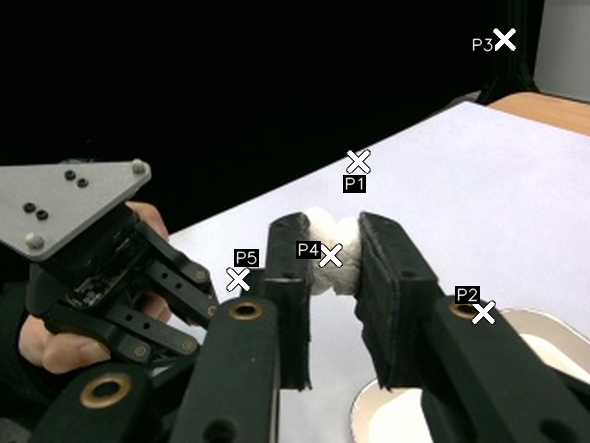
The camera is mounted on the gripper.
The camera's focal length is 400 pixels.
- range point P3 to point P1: 28.0 inches
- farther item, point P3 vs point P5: point P3
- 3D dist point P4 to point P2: 1.6 inches
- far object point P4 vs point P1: point P1
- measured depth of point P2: 2.7 inches
